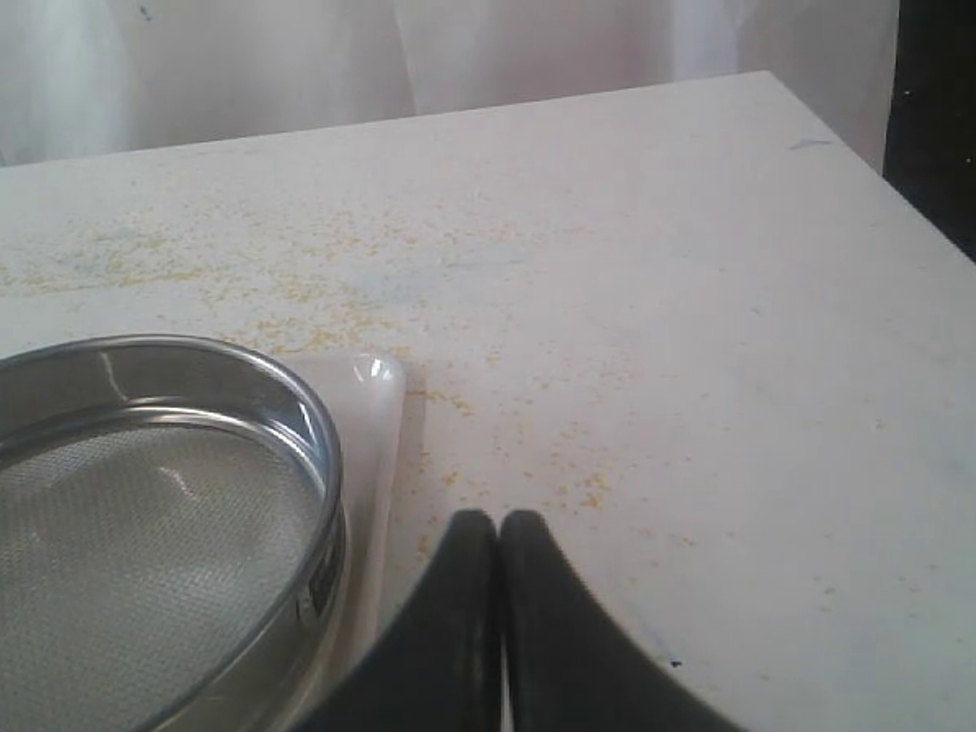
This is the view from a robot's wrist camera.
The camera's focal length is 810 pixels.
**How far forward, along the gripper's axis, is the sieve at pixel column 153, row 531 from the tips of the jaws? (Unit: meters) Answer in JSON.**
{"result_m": 0.18}

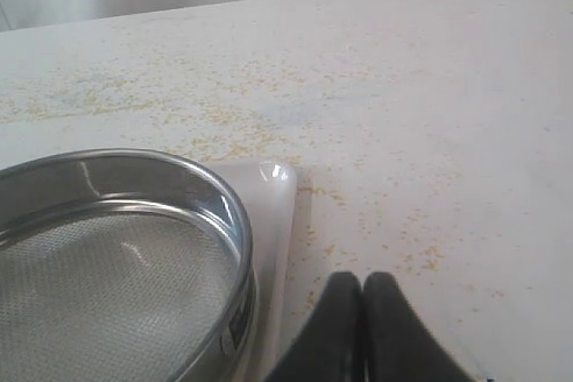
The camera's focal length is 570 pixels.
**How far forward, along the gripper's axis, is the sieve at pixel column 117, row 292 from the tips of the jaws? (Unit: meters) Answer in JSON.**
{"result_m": 0.18}

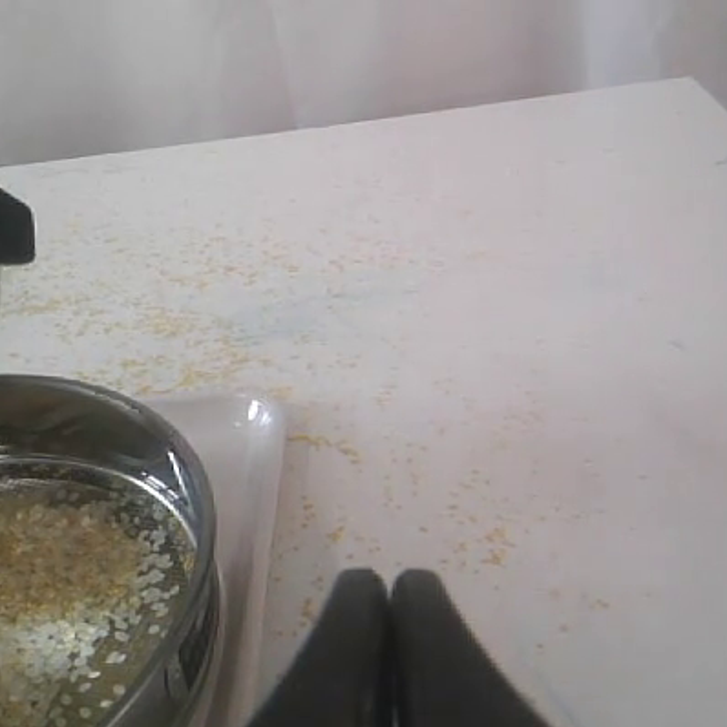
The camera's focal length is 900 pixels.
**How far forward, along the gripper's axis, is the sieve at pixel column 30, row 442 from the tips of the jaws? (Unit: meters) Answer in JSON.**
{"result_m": 0.24}

